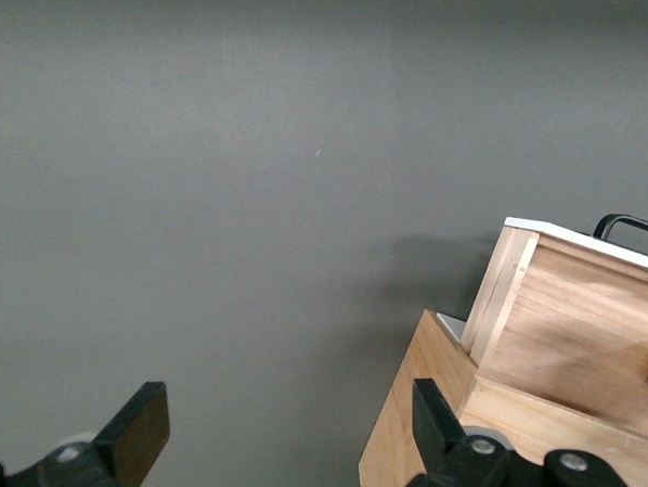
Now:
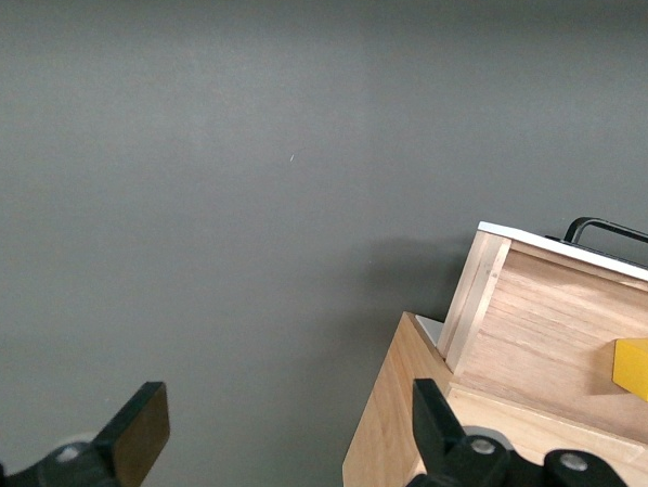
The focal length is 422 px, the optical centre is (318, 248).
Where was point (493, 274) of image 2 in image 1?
[520, 268]
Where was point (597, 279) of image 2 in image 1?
[625, 278]
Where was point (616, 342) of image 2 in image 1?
[643, 343]
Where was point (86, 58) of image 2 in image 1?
[120, 52]
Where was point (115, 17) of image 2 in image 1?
[150, 13]
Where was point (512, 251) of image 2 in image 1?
[539, 246]
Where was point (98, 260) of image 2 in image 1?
[123, 250]
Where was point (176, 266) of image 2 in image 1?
[199, 257]
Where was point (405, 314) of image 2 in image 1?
[426, 311]
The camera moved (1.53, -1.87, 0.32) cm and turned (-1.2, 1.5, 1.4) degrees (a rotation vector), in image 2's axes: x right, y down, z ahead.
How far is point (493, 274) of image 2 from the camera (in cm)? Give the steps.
Same point in image 1: (520, 268)
Lens distortion: small
With the camera's turn undone = (520, 268) rotated by (1.2, -1.5, -1.4) degrees = (507, 254)
Shift in y = 254 - 274 = -20 px
Pixels from centre = 254 - 248 = 6 px
Depth = (focal length × move down - pixels from centre × move ahead) / shift = (422 × (-1.87) - 6 × 0.32) / (-20) = (-789.14 - 1.92) / (-20) = -791.06 / (-20) = 39.6 cm
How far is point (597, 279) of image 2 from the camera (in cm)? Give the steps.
Same point in image 1: (625, 278)
Lens distortion: small
With the camera's turn undone = (625, 278) rotated by (1.2, -1.5, -1.4) degrees = (609, 261)
Shift in y = 261 - 279 = -18 px
Pixels from centre = 261 - 248 = 13 px
Depth = (focal length × move down - pixels from centre × move ahead) / shift = (422 × (-1.87) - 13 × 0.32) / (-18) = (-789.14 - 4.16) / (-18) = -793.3 / (-18) = 44.1 cm
